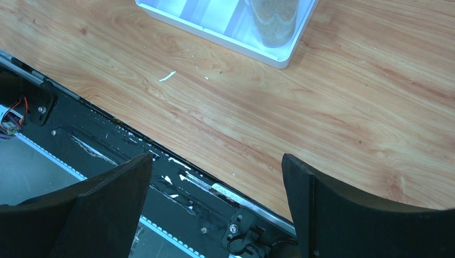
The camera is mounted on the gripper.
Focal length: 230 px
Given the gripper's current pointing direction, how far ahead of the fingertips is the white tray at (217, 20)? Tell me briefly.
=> Roughly 29.9cm ahead of the tips.
